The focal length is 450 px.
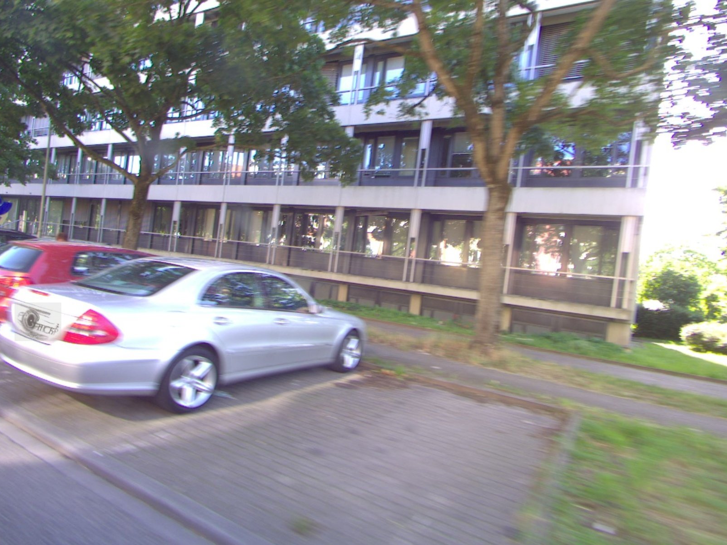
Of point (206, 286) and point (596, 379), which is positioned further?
point (596, 379)

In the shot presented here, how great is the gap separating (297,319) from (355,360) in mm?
1628

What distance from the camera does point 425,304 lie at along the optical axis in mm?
19120

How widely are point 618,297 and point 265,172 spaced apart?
1658 centimetres

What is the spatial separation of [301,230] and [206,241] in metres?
7.06

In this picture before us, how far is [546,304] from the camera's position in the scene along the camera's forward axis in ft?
51.4

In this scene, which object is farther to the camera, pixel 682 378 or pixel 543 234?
pixel 543 234

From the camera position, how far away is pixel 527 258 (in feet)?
58.0

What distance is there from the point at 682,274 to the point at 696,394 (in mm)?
22340

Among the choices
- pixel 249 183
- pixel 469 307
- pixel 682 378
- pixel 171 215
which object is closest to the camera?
pixel 682 378

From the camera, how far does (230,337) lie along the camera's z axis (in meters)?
4.61

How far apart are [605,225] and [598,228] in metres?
0.49

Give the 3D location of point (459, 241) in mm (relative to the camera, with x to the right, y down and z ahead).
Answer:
(4071, -1266, 19149)

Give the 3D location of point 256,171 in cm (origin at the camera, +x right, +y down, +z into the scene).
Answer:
(-548, -498, 2300)

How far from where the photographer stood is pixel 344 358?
6590mm

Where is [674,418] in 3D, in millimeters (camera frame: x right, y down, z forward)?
(4065, 1837, 5919)

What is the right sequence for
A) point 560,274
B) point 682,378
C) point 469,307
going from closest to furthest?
1. point 682,378
2. point 560,274
3. point 469,307

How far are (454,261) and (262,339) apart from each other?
587 inches

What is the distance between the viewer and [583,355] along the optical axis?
424 inches

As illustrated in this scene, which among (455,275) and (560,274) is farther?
(455,275)

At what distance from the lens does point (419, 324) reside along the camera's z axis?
1315 cm

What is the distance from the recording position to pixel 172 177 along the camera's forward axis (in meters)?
30.1

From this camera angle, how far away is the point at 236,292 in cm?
534
